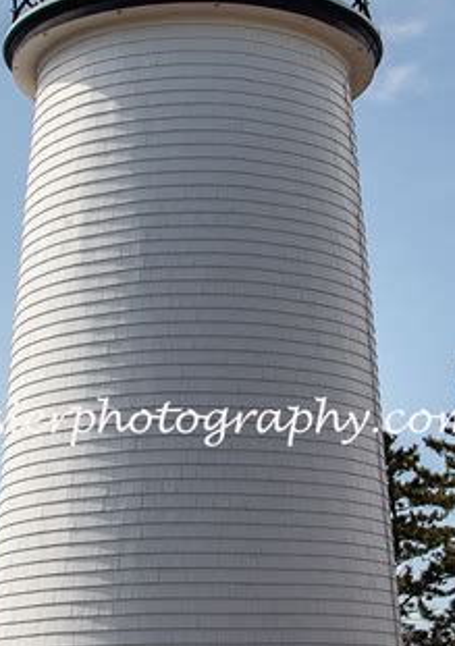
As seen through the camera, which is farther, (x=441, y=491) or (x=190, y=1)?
(x=441, y=491)

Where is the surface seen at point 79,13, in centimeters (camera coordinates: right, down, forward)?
(-131, -276, 1302)

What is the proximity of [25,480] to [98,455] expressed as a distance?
862 mm

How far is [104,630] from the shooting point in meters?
11.4

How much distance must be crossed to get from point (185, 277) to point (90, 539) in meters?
2.32

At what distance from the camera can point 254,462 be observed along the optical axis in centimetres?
1176

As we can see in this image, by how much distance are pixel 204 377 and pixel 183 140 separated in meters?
2.14

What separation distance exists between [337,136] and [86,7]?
2.55m

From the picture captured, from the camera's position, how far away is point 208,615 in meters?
11.3

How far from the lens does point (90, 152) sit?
12.8 m

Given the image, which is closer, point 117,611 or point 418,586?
point 117,611

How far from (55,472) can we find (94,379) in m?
0.85

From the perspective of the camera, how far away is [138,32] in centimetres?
1292

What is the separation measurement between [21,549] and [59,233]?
2778 mm

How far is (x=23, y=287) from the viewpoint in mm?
13165

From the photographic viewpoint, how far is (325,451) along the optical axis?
39.7 ft

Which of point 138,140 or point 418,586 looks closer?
point 138,140

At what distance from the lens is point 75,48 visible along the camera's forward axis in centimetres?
1328

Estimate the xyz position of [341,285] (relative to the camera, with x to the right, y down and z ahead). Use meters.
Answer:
(1.02, -0.33, 12.85)

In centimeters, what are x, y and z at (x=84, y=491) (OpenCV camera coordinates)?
(-118, 138, 1188)

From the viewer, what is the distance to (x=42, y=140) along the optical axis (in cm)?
1349
